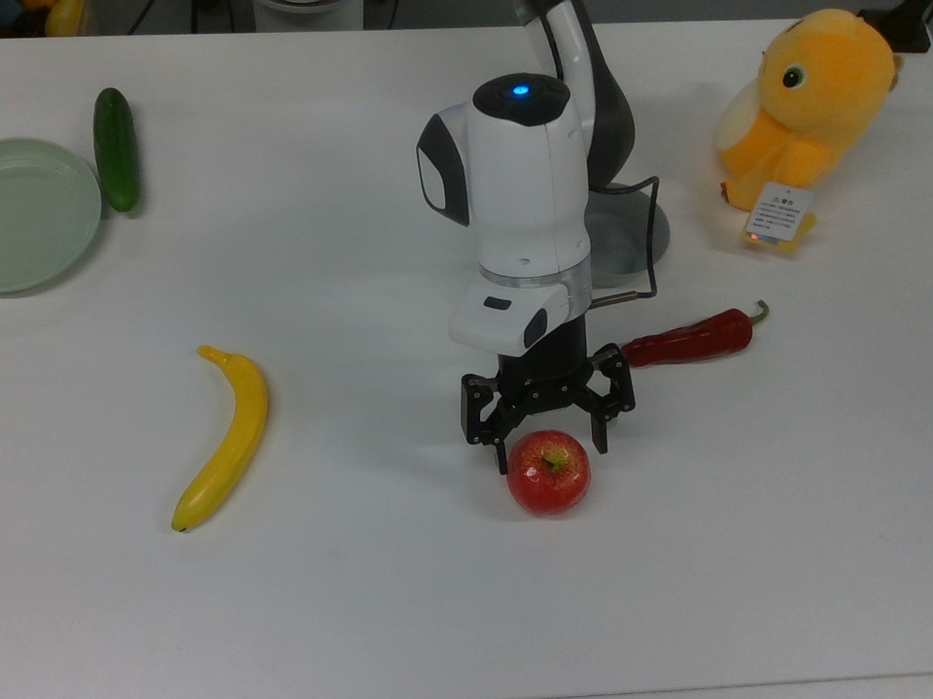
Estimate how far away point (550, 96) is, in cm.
60.6
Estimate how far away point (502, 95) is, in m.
0.613
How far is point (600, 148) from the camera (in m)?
0.705
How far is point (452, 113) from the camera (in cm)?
69.0
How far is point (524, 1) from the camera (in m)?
0.723
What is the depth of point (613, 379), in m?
0.754
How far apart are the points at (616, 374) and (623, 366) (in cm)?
0.9
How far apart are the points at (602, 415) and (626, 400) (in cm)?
2.5
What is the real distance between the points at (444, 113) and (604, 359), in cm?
25.0
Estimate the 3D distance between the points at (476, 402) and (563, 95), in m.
0.267
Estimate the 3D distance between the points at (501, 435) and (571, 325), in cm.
12.9
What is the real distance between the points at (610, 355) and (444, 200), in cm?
20.1
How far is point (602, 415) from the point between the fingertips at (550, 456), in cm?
6.7
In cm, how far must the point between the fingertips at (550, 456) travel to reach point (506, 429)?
6.7
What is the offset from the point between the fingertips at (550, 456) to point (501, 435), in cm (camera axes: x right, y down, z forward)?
-5.1, -2.4, -3.7
